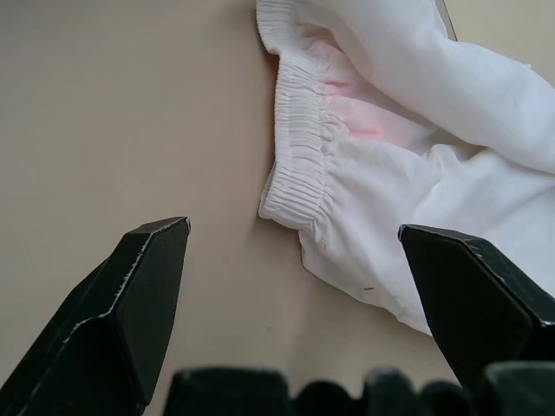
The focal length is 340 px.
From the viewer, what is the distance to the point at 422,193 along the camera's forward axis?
0.151m

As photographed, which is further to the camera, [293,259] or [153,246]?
[293,259]

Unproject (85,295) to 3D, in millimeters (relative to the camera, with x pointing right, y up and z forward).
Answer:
(-33, -16, 59)

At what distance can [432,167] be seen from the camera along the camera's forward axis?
158 millimetres

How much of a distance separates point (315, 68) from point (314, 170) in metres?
0.073

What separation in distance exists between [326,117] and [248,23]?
0.085 meters

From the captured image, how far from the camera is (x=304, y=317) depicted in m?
0.164

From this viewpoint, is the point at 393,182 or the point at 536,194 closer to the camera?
the point at 393,182

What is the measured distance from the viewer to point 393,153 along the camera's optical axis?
0.156 metres

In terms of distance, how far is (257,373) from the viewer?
48mm

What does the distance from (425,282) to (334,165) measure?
9.3 cm

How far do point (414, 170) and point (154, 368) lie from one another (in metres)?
0.130

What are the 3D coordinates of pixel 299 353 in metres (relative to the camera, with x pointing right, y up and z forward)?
(0.012, -0.070, 0.160)

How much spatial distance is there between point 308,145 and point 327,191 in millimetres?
27

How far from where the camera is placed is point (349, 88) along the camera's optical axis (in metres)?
0.210

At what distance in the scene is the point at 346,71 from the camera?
212mm

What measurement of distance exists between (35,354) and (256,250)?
0.385ft

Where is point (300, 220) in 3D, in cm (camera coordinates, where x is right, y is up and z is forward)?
(1.3, -0.8, 16.3)

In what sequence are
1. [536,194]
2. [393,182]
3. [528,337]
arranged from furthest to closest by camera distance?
[536,194] → [393,182] → [528,337]

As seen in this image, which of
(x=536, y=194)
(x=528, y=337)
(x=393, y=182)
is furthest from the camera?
(x=536, y=194)

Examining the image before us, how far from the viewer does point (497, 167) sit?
0.179 metres

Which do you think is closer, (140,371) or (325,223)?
(140,371)

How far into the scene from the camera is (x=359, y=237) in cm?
15.7
